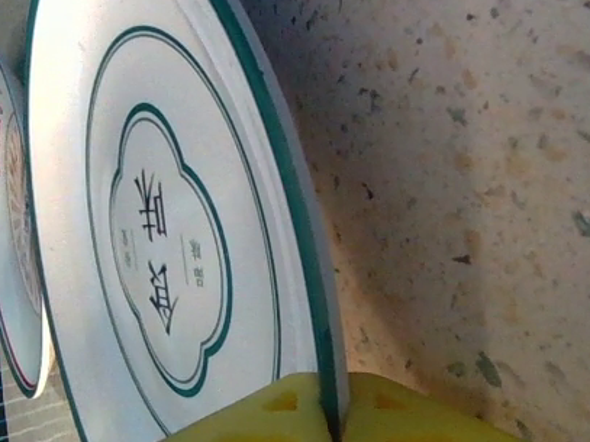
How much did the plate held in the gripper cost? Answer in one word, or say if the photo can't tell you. Unknown
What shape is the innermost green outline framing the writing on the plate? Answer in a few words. A rounded, lobed shape
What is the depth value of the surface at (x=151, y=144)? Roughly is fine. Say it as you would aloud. Fifteen centimetres.
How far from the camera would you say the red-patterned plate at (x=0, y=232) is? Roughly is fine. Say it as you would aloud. Thirty-six centimetres.
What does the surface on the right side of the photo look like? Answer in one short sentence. It is a pale surface covered in dark, tan and greenish speckles.
